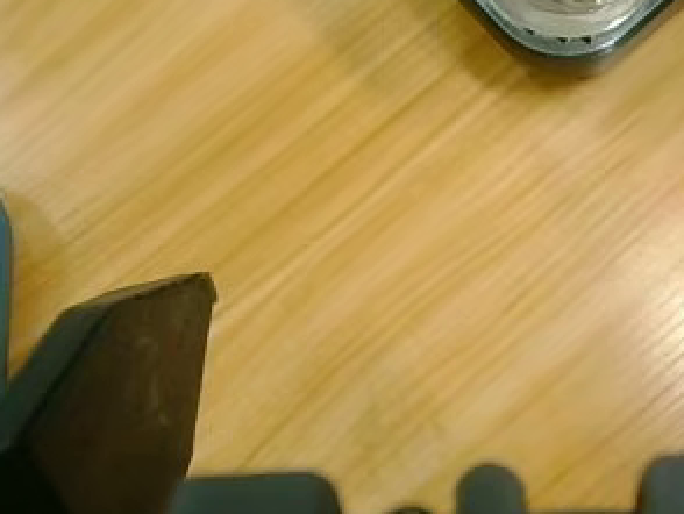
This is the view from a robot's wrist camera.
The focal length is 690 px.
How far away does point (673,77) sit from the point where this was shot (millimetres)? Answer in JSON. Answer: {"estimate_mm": 253}
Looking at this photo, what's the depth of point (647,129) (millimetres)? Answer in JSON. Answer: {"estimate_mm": 250}
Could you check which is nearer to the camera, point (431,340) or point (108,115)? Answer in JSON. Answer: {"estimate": "point (431,340)"}
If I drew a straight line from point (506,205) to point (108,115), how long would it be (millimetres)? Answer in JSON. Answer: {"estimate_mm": 153}
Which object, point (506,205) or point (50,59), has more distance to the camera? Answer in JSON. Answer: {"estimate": "point (50,59)"}
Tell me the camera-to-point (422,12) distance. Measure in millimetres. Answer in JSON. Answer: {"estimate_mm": 276}
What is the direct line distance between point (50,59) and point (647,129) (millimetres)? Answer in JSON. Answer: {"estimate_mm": 229}
